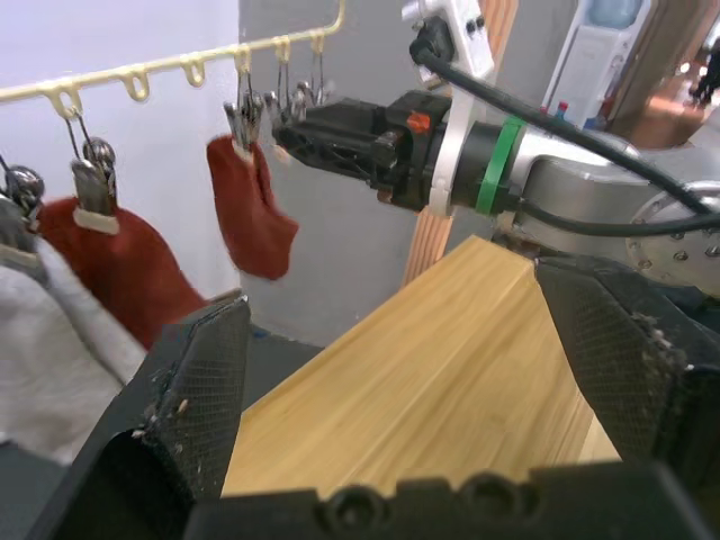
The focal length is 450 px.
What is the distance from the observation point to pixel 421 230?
59.1 centimetres

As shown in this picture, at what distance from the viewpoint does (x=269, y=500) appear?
5.6 centimetres

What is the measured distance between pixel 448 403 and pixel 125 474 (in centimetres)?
36.8

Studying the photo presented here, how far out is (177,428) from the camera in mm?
65

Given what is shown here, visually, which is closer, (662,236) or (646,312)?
(646,312)

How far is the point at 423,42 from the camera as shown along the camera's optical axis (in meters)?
0.194

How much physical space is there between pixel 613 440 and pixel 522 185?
0.552 feet

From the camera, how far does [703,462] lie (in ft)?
0.201

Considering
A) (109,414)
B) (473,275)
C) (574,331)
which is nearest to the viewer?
(109,414)

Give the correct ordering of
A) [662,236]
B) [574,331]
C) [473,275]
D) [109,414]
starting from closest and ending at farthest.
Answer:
[109,414], [574,331], [662,236], [473,275]

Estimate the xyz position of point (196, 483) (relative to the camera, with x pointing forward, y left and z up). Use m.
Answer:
(0.068, 0.026, -0.033)

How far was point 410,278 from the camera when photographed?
2.069 ft

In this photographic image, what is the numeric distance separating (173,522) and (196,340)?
0.028 meters

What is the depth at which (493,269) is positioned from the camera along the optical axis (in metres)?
0.648

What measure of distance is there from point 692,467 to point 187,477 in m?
0.074

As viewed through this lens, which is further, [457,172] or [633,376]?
[457,172]

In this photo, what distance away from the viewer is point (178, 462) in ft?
0.211

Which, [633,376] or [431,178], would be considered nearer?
[633,376]

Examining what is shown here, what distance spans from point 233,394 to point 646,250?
201 mm

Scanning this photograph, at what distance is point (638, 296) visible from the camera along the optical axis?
7.6 cm

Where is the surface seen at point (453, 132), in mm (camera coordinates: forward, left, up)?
(220, -45, 68)

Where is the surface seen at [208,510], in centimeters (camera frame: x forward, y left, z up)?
(5.6, 2.0, -3.1)

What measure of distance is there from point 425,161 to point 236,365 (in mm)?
167
